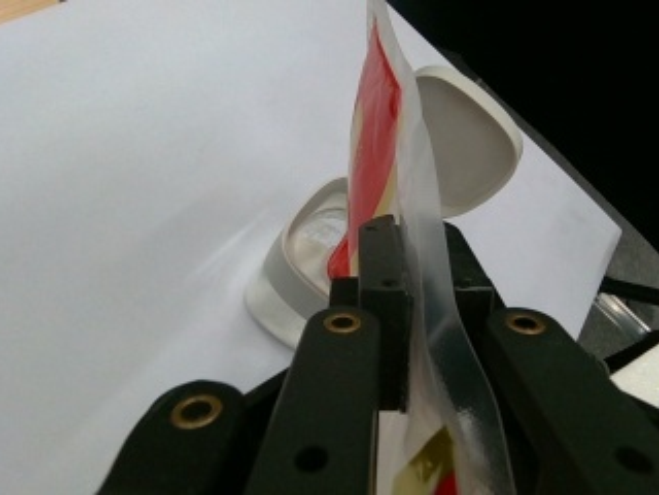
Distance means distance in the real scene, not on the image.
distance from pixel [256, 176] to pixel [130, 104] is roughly 0.104 m
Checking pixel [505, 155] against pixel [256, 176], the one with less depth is pixel [505, 155].
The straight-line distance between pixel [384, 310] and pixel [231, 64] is 0.357 m.
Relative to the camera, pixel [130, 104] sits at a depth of 0.339 m.
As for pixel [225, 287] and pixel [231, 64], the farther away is pixel [231, 64].
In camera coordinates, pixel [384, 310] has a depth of 0.082 m.
